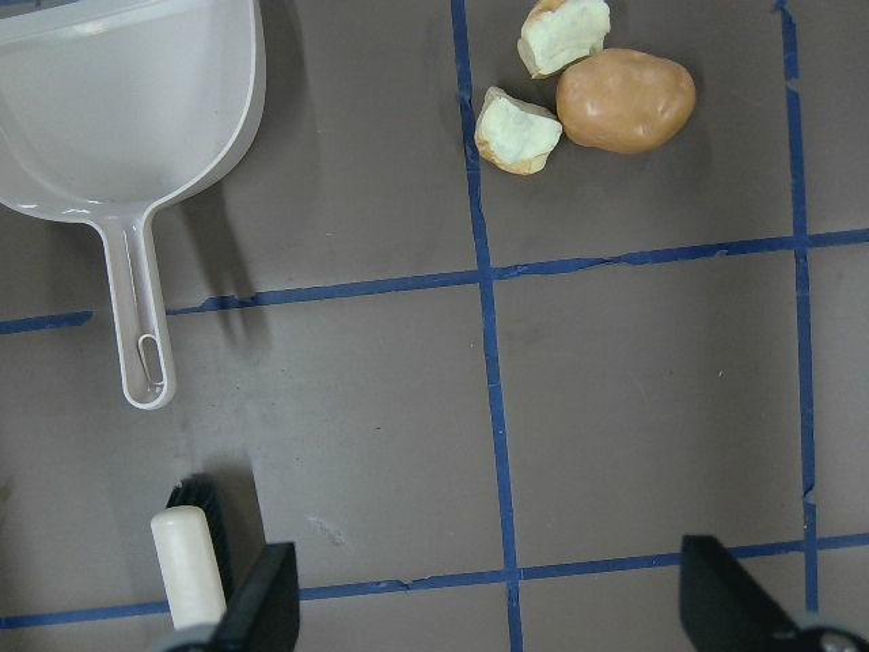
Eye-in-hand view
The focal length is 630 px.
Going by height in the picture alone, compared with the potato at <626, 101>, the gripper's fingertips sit lower.
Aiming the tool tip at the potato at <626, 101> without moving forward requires 0.114 metres to the right and 0.178 metres up.
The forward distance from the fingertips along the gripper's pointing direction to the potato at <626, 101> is 0.285 metres.
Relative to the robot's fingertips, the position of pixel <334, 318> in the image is higher.
